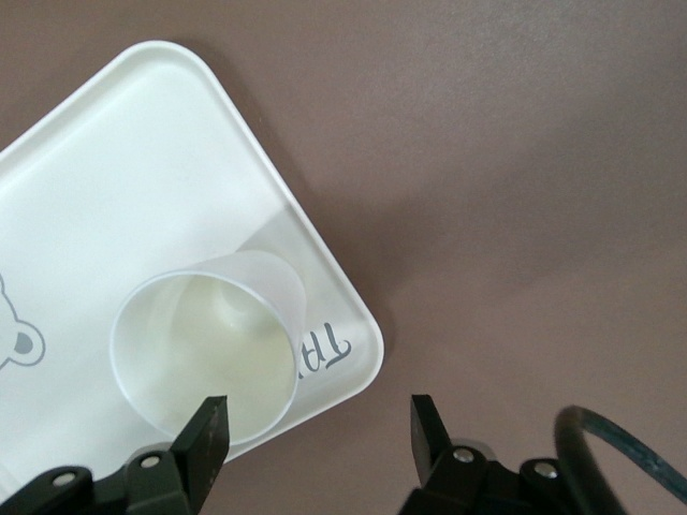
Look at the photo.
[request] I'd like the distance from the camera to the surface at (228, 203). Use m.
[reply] about 0.231 m
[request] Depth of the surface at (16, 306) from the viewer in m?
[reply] about 0.258 m
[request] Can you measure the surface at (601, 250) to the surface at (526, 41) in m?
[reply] about 0.117 m
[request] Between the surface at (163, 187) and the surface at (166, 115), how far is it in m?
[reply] about 0.039 m
